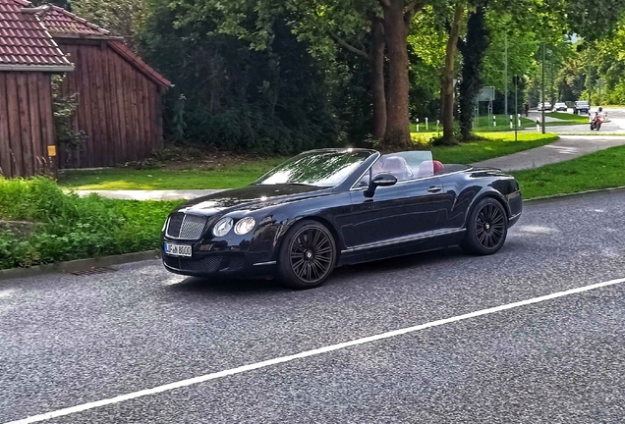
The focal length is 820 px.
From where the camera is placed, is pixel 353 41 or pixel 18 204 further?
pixel 353 41

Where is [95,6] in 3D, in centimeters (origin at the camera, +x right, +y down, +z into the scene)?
(-838, -797, 3173)

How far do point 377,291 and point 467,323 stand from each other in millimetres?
1598

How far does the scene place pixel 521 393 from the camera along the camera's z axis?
525cm

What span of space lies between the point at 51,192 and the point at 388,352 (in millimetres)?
7936

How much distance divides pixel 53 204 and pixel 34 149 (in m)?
9.46

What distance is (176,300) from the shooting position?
8328 mm

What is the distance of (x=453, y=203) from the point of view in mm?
10047

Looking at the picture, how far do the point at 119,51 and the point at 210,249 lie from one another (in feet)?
64.7

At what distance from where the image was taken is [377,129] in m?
34.5

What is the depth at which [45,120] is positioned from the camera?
21000 millimetres

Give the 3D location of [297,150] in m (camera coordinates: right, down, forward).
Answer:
(-0.60, -2.44, 32.56)

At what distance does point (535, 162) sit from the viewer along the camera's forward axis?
2362 cm

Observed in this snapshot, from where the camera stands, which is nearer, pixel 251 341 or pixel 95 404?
pixel 95 404

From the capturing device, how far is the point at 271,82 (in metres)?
32.1

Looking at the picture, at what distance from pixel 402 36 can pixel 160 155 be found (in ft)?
29.5

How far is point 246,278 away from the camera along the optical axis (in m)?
8.42

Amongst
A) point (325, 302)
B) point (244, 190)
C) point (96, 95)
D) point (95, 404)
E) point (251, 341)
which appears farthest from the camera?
point (96, 95)

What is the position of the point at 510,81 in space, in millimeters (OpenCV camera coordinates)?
(14916, -9808, 61781)

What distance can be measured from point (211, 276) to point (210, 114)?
902 inches

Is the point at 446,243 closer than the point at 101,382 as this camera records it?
No

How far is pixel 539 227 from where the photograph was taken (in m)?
12.8

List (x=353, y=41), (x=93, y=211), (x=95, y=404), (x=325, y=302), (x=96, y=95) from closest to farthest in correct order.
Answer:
(x=95, y=404)
(x=325, y=302)
(x=93, y=211)
(x=96, y=95)
(x=353, y=41)
